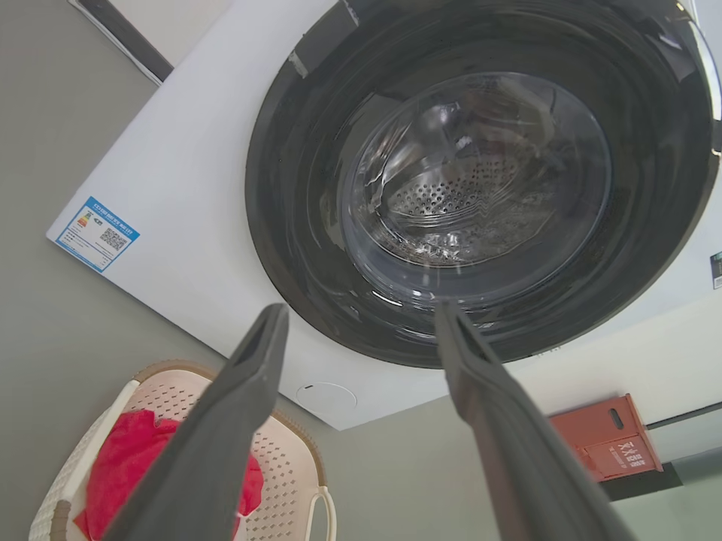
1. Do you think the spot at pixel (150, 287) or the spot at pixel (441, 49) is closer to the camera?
The spot at pixel (441, 49).
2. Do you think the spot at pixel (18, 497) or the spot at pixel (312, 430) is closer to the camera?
The spot at pixel (18, 497).
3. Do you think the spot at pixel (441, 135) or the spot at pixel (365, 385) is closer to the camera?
The spot at pixel (441, 135).
